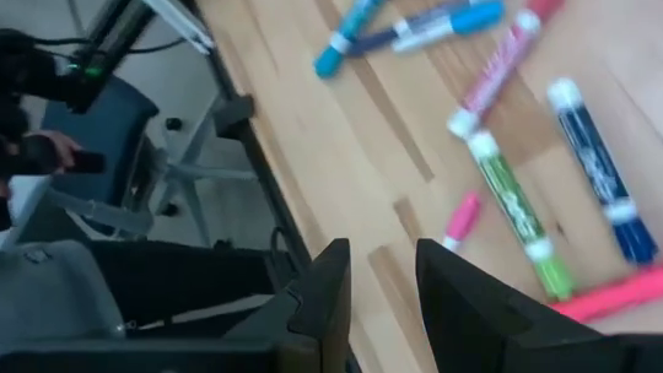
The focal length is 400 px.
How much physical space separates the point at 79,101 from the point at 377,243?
1.683ft

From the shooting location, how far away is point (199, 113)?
5.620 ft

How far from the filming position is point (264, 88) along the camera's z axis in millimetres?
410

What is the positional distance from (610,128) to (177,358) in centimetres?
28.8

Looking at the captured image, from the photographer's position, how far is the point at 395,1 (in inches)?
12.94

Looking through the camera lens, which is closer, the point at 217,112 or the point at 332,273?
the point at 332,273

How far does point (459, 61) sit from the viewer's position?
0.980 feet

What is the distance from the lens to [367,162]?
1.121 feet

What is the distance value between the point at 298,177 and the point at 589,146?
0.240 meters

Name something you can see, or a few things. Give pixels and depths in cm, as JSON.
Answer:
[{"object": "green-and-white marker", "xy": [516, 214], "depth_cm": 26.0}]

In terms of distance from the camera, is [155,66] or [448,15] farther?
[155,66]

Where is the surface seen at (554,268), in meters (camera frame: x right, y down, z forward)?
(0.144, 0.053, 0.250)

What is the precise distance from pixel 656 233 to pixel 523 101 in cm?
11.5

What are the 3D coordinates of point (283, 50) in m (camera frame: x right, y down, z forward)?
(-0.048, -0.136, 0.397)

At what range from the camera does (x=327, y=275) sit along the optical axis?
3.20 inches

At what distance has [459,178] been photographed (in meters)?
0.298

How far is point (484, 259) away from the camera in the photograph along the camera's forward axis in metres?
0.287

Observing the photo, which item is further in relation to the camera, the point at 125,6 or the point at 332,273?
the point at 125,6
